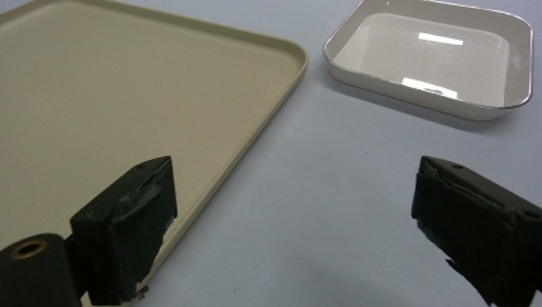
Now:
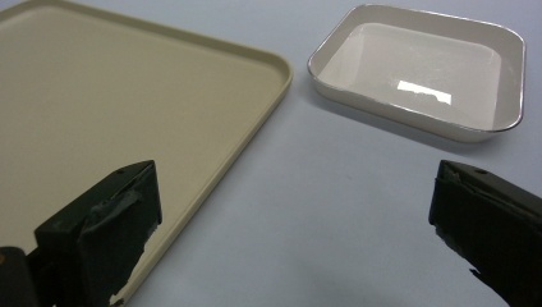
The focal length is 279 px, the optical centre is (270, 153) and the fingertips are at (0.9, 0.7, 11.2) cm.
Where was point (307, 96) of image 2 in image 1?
[322, 80]
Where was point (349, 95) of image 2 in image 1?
[364, 78]
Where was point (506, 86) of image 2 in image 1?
[515, 69]
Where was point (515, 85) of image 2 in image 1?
[524, 67]
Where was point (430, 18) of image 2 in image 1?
[438, 7]
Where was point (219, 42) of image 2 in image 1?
[235, 31]
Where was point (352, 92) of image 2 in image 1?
[367, 75]
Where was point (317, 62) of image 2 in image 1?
[332, 47]
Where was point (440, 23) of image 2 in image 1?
[448, 12]
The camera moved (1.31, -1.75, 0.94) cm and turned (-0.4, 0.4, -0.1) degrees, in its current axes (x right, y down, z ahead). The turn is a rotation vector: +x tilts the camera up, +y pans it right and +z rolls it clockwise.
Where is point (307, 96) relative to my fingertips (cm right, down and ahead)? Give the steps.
In image 1: (322, 80)
Lens distortion: small
With the camera's turn undone = (322, 80) rotated by (0.4, -0.4, 0.1) degrees = (320, 78)
Shift in y = 78 − 96 = -18 px
Pixels from centre = 78 − 153 = -75 px
Depth = (focal length × move down − pixels from centre × move ahead) ÷ shift = (279 × (-1.75) − (-75) × 0.94) ÷ (-18) = (-488.25 − (-70.5)) ÷ (-18) = -417.75 ÷ (-18) = 23.2 cm
Right of the camera = (x − centre x) × depth ÷ focal length = (307 − 270) × 23.2 ÷ 279 = 3.1 cm
Down from the camera = (y − centre y) × depth ÷ focal length = (96 − 153) × 23.2 ÷ 279 = -4.7 cm
From the fingertips = (right, down, depth) − fingertips = (3.1, -4.7, 23.2) − (0.9, 0.7, 11.2) = (2.2, -5.4, 12.0) cm
Between the fingers? no
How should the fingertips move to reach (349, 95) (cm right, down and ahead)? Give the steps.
In image 1: (364, 78)
Lens distortion: small
With the camera's turn undone = (364, 78) rotated by (0.4, -0.4, 0.1) degrees = (362, 76)
Shift in y = 76 − 95 = -19 px
Pixels from centre = 76 − 153 = -77 px
Depth = (focal length × move down − pixels from centre × move ahead) ÷ shift = (279 × (-1.75) − (-77) × 0.94) ÷ (-19) = (-488.25 − (-72.38)) ÷ (-19) = -415.87 ÷ (-19) = 21.9 cm
Right of the camera = (x − centre x) × depth ÷ focal length = (349 − 270) × 21.9 ÷ 279 = 6.2 cm
Down from the camera = (y − centre y) × depth ÷ focal length = (95 − 153) × 21.9 ÷ 279 = -4.6 cm
From the fingertips = (right, down, depth) − fingertips = (6.2, -4.6, 21.9) − (0.9, 0.7, 11.2) = (5.3, -5.3, 10.7) cm
Between the fingers? no
